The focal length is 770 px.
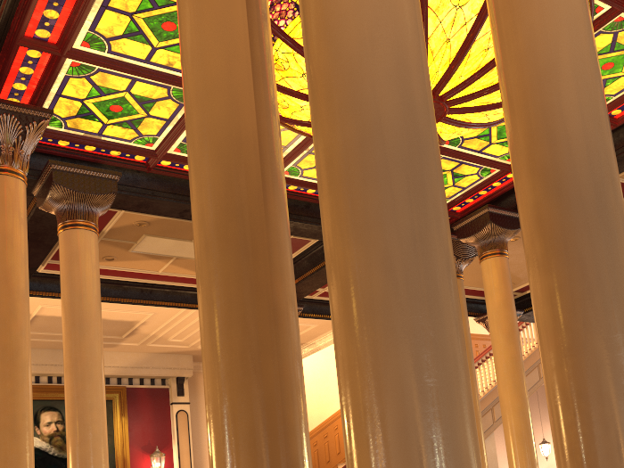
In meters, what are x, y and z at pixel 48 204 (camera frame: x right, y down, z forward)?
(-2.48, -0.24, 7.80)

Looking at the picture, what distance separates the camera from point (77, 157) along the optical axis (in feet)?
26.6

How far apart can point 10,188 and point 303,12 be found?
15.9ft

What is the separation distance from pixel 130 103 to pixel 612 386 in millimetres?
5957

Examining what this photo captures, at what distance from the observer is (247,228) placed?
276 cm

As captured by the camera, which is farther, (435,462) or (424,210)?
(424,210)

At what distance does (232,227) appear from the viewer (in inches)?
109

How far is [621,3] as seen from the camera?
6.61m

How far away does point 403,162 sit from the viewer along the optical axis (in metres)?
2.07

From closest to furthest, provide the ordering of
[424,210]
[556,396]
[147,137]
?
1. [424,210]
2. [556,396]
3. [147,137]

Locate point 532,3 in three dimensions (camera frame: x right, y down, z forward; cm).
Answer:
(75, -77, 280)

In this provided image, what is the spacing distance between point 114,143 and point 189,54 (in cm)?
514

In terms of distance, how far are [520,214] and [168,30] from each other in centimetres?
452

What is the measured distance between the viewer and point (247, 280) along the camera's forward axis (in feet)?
8.83

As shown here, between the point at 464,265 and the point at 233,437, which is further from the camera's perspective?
the point at 464,265

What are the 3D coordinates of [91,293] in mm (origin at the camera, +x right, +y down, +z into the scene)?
(-2041, 571, 7471)

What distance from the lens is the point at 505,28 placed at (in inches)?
112

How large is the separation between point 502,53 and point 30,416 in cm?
467

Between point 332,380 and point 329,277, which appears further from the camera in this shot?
point 332,380

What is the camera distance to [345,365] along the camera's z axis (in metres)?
1.96

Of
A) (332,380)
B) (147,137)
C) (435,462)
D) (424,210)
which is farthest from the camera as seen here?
(332,380)

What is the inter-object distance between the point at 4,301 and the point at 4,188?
94 centimetres

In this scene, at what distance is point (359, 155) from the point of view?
2087 millimetres
